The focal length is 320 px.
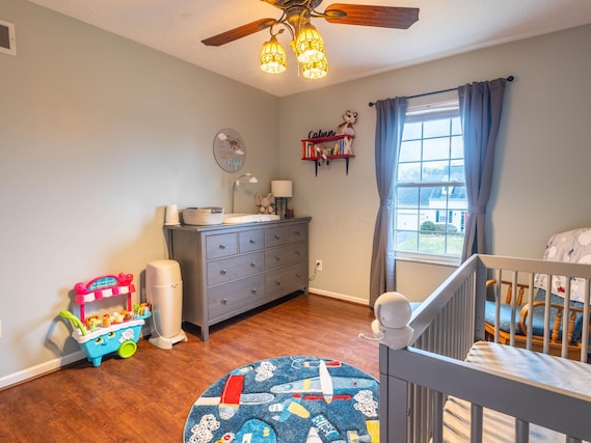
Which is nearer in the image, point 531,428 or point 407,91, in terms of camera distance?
point 531,428

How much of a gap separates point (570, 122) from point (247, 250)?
276 centimetres

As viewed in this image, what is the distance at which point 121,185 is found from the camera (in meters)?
2.53

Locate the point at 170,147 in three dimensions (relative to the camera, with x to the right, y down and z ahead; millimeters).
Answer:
(-1098, -652, 2843)

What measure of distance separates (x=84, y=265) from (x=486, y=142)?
3252 mm

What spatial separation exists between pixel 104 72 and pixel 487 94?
298 centimetres

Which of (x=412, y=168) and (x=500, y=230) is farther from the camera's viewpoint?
(x=412, y=168)

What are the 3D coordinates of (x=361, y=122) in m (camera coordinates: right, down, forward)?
(0.70, -1.03, 3.30)

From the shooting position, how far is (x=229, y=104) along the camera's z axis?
333 centimetres

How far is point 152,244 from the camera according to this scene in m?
2.76

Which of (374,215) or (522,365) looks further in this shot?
(374,215)

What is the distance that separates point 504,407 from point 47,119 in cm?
277

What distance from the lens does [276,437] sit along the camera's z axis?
158 centimetres

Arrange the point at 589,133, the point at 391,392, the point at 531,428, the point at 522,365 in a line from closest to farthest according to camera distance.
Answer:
the point at 391,392 < the point at 531,428 < the point at 522,365 < the point at 589,133

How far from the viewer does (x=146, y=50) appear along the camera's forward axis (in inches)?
104

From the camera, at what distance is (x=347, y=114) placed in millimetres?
3317

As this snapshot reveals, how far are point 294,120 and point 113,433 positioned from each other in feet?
10.8

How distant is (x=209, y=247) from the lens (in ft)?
8.60

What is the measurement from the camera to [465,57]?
2681 millimetres

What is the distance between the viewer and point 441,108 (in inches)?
113

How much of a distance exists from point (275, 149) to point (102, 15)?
6.96 feet

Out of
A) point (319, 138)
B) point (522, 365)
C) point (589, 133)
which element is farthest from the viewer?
point (319, 138)

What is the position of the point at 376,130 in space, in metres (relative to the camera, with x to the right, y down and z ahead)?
(0.81, -0.91, 3.15)
